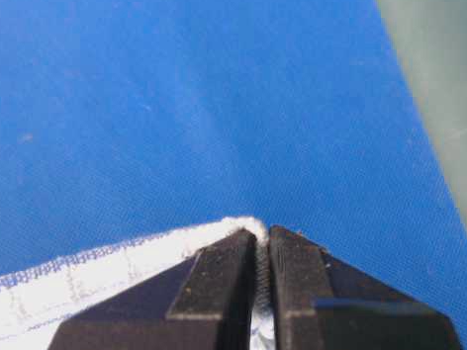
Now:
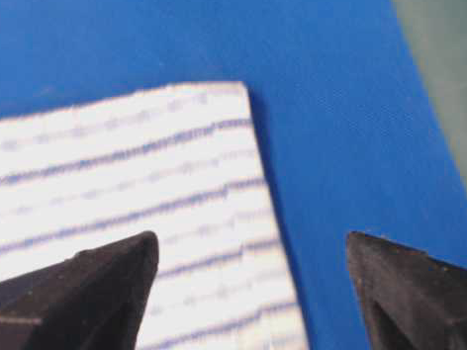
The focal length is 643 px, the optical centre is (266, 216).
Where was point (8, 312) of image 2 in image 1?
on the gripper
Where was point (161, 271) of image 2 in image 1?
hidden
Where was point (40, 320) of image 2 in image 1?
on the gripper
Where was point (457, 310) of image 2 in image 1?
on the gripper
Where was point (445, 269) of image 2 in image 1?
on the gripper
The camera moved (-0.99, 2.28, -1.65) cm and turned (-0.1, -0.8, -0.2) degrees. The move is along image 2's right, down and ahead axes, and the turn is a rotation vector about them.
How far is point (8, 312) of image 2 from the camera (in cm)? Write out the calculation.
Match in image 1: it moves with the camera, so can't triangulate
Depth: about 8.9 cm
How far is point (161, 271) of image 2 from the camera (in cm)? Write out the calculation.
Match in image 1: hidden, so can't triangulate
Depth: about 25.8 cm
